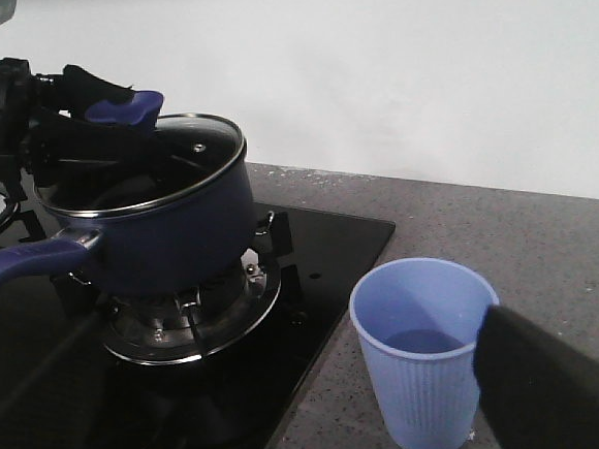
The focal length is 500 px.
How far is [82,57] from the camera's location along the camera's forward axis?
2.484 feet

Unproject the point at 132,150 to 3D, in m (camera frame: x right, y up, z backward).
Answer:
(-0.125, 0.056, -0.376)

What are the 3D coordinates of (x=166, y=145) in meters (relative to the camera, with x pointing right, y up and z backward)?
(-0.108, 0.065, -0.410)

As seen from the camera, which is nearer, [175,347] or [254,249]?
[175,347]

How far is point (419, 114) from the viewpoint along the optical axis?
0.559m

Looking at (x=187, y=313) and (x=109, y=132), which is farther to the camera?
(x=187, y=313)

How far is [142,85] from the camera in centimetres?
73.1

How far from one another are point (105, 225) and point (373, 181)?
35.4cm

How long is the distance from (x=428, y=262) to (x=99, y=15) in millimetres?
606

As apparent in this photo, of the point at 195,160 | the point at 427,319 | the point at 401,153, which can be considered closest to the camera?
the point at 427,319

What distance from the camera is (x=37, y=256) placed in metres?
0.321

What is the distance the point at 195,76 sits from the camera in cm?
67.7

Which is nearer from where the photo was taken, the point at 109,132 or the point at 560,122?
the point at 109,132

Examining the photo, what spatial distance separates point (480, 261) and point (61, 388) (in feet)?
1.424

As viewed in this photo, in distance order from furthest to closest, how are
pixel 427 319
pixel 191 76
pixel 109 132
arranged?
pixel 191 76, pixel 109 132, pixel 427 319

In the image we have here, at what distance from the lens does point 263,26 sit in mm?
589

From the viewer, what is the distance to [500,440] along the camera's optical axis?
10.9 centimetres

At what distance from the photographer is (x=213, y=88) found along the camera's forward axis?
0.674 m

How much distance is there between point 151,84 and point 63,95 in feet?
1.149

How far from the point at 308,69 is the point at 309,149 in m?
0.106

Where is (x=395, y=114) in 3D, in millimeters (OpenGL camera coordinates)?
(108, 125, -573)

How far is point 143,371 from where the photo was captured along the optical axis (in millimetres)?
418

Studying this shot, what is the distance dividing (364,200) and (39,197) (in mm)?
342
